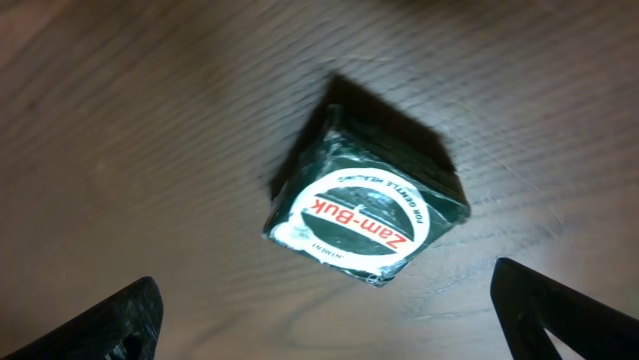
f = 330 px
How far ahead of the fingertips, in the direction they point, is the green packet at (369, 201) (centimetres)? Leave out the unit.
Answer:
4
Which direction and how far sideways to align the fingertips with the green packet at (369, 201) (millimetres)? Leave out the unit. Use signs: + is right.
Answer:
20
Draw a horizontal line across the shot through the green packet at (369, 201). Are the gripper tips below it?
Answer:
yes
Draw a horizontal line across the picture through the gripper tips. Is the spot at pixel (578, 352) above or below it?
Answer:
below
